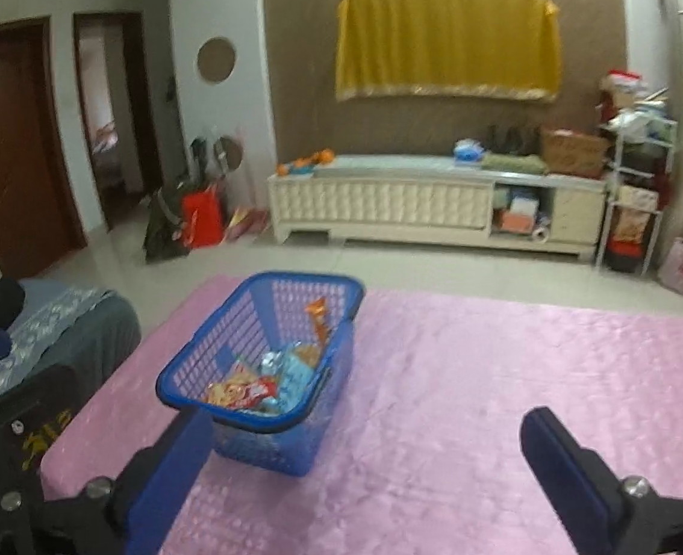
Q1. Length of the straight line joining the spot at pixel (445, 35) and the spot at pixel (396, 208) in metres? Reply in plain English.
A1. My estimate is 0.91 m.

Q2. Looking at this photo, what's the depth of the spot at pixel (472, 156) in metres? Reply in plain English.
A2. 1.54 m from the camera.

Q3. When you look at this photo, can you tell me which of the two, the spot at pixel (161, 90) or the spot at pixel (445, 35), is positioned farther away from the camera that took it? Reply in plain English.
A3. The spot at pixel (161, 90) is the farther one.

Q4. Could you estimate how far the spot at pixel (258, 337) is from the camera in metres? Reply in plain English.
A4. The spot at pixel (258, 337) sits about 0.51 m away.

